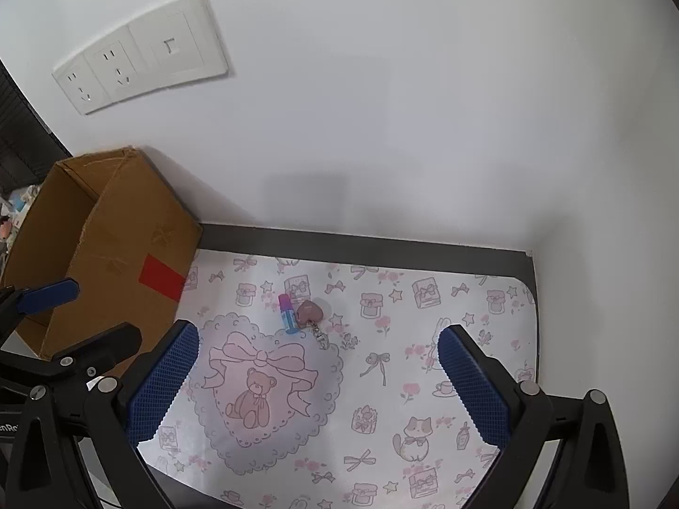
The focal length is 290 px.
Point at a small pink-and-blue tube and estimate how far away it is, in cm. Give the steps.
Position in the image: (288, 313)
Edges: (282, 294), (294, 334)
Span in the image = √((294 − 282)² + (334 − 294)²) = 42 px
Physical span ≈ 5.8 cm
Depth = focal length × physical span ÷ span in the image = 290 × 5.8 ÷ 42 = 40.0 cm
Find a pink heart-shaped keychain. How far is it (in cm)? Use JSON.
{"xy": [310, 313], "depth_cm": 38.4}
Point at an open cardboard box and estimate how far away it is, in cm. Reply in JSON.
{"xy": [101, 245], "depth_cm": 27.5}
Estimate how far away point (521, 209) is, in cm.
29.2
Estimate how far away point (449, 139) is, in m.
0.240
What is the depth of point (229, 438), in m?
0.327
